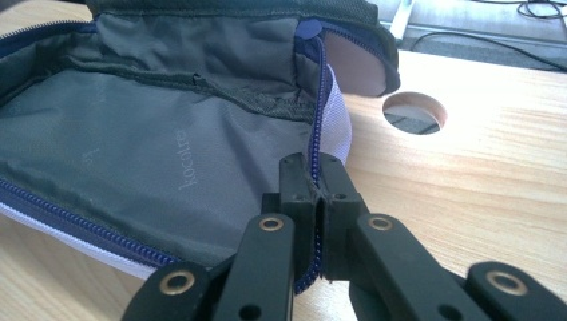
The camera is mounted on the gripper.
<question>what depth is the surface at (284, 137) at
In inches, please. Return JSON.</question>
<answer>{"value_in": 5}</answer>
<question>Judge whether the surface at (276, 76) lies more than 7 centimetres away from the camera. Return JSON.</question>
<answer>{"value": true}</answer>
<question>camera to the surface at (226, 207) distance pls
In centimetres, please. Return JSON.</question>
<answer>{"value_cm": 11}</answer>
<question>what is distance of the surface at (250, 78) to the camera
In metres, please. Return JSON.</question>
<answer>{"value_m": 0.16}</answer>
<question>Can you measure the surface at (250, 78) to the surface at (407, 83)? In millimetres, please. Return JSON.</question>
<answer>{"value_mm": 164}</answer>
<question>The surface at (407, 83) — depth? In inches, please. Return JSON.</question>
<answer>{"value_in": 10}</answer>
